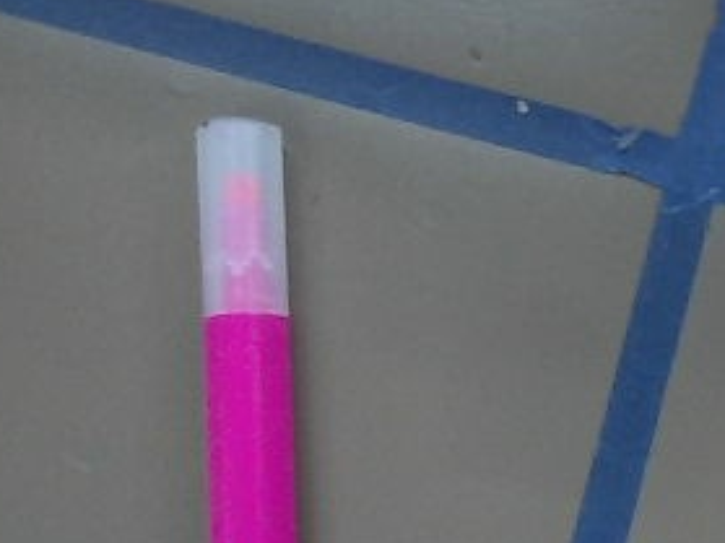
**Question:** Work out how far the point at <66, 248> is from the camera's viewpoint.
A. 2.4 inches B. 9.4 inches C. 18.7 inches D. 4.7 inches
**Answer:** B. 9.4 inches

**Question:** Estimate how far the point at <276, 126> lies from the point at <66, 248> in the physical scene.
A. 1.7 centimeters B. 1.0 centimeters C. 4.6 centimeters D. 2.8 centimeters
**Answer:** C. 4.6 centimeters

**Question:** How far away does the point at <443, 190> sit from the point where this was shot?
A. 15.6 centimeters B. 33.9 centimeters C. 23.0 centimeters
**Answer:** C. 23.0 centimeters

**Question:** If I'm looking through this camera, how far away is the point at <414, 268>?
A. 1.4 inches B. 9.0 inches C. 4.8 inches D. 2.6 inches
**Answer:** B. 9.0 inches

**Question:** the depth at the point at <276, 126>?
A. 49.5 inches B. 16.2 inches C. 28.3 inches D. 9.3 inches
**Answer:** D. 9.3 inches

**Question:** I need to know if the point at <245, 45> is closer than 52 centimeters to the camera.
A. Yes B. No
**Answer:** A. Yes

